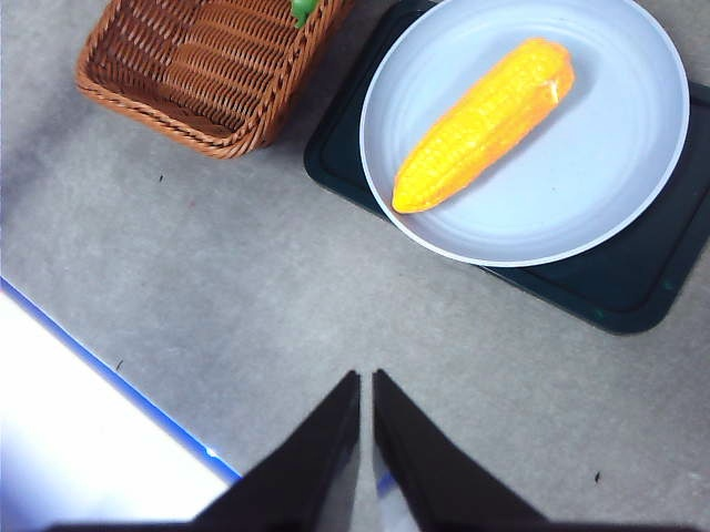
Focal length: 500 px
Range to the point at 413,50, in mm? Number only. 361
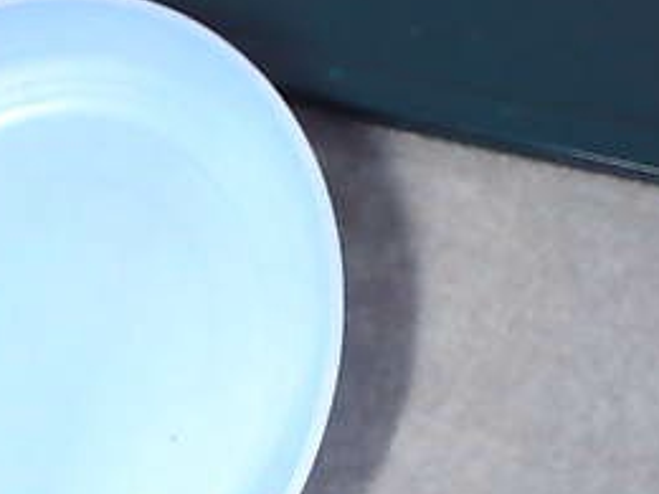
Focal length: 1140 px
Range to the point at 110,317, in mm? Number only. 315
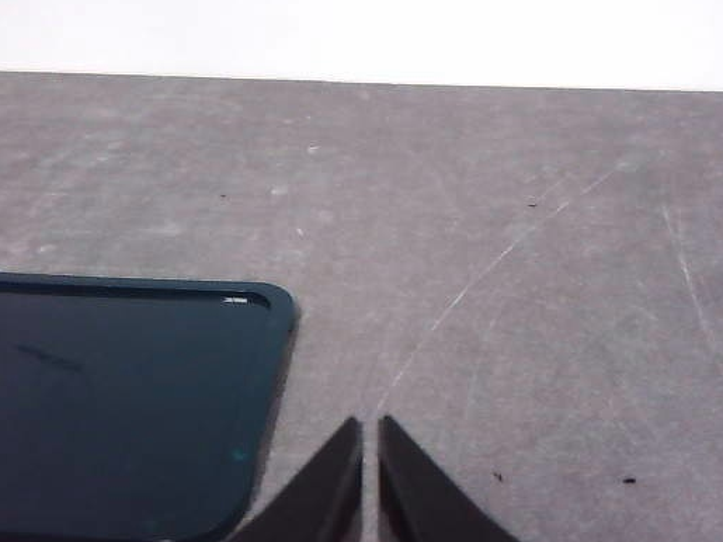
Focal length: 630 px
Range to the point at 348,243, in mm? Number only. 413
